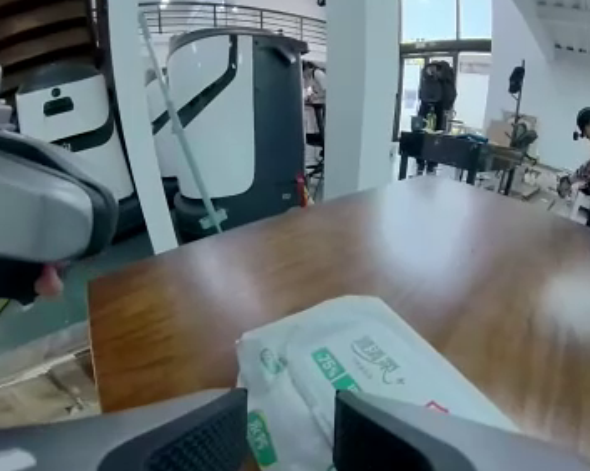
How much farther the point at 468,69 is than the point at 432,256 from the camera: 4.209 m.
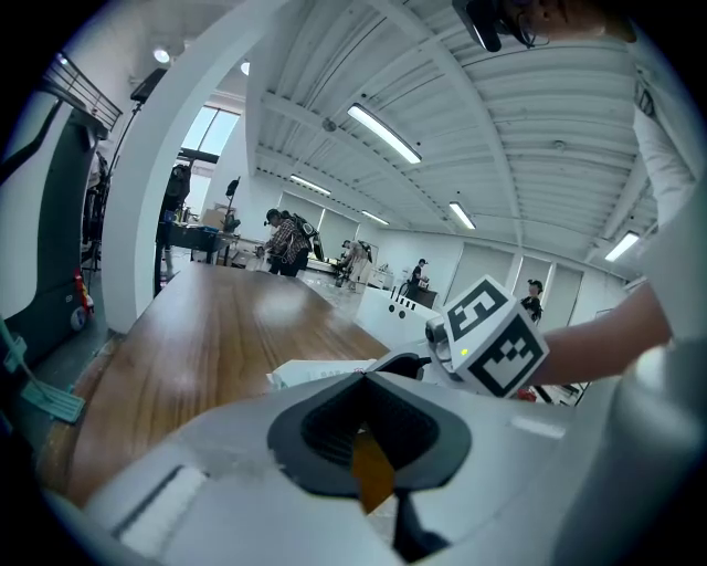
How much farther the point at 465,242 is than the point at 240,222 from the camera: 1.981 m.
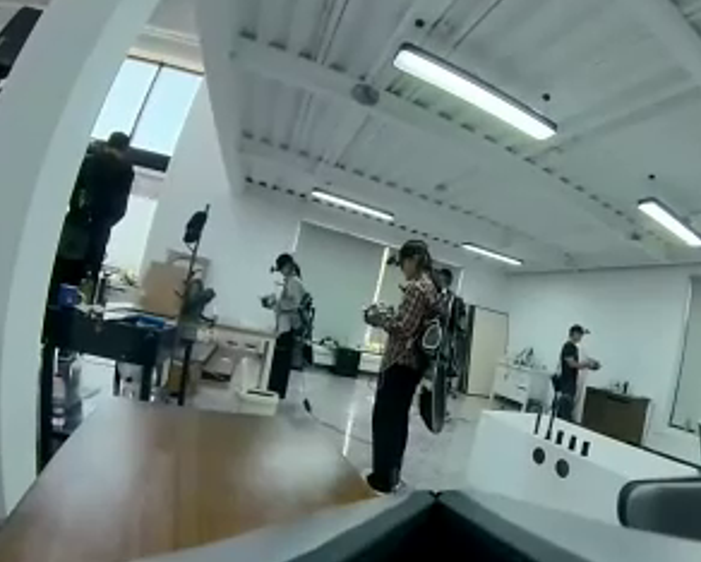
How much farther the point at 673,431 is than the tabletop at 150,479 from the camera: 2.458 m.
